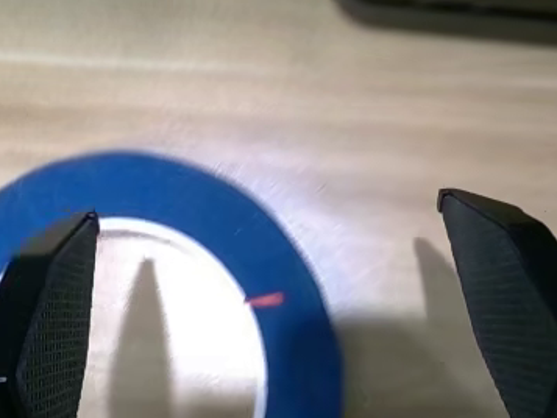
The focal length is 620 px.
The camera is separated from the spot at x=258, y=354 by 0.174 metres.
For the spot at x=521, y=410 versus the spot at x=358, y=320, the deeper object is the spot at x=358, y=320.
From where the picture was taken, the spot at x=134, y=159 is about 0.180 metres away.
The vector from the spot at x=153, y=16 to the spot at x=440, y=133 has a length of 0.096 metres.
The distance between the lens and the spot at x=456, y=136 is 0.188 metres.
